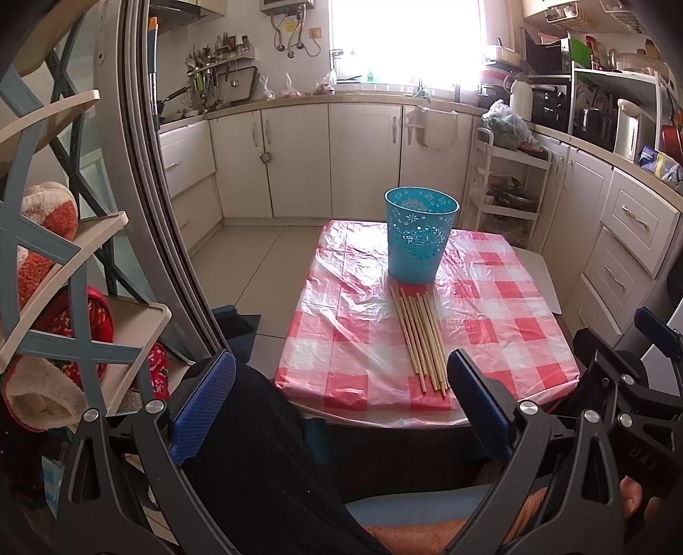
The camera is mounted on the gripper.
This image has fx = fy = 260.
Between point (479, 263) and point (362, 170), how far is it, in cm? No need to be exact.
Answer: 95 centimeters.
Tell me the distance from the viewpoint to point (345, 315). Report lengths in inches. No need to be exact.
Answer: 17 inches.
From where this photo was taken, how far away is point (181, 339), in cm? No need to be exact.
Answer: 51 centimeters.
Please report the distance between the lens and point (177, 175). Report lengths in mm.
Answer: 1064 millimeters.
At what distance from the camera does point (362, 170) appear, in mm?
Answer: 1313 millimeters.
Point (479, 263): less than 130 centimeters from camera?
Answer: Yes.
